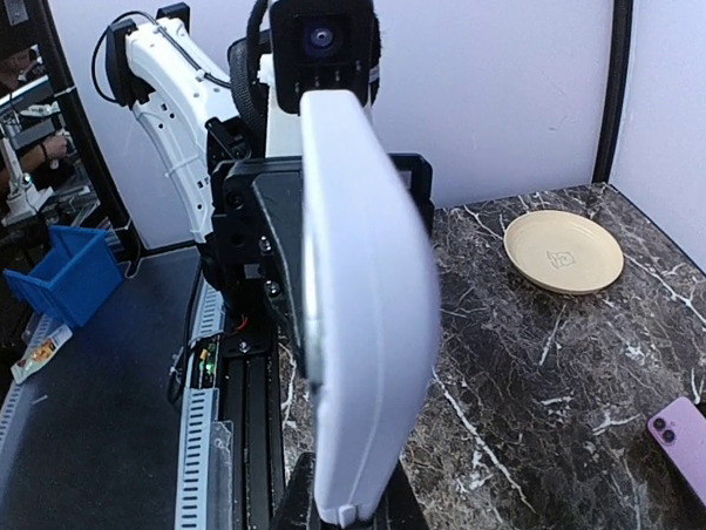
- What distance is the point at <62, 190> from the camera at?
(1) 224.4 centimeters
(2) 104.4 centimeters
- 2
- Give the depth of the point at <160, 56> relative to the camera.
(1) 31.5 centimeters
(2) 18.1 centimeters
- 1
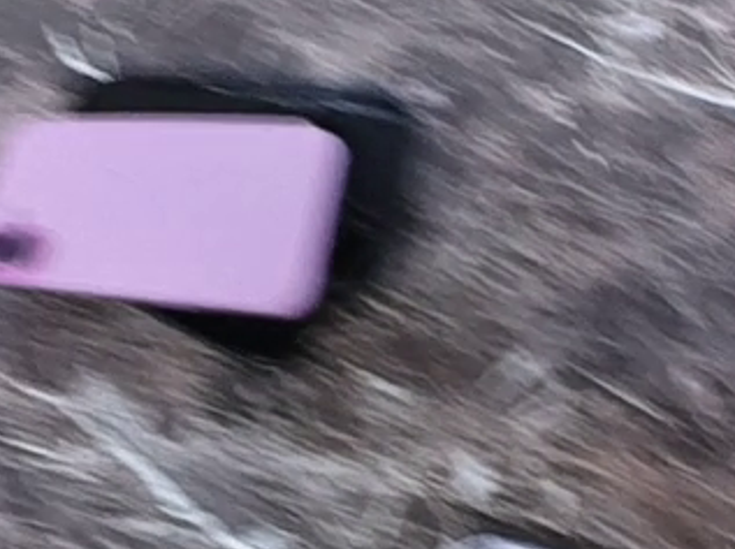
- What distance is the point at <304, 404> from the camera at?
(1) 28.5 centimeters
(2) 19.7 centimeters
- 1
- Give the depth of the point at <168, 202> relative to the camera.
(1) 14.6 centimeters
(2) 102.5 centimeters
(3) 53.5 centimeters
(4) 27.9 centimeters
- 4
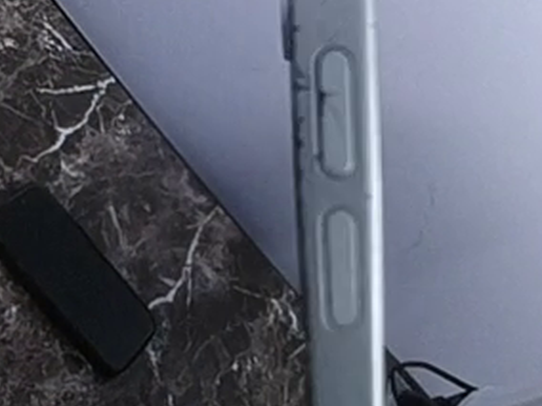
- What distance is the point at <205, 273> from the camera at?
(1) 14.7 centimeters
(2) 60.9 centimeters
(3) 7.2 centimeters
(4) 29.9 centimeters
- 2
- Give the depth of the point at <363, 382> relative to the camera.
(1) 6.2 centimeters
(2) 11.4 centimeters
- 1
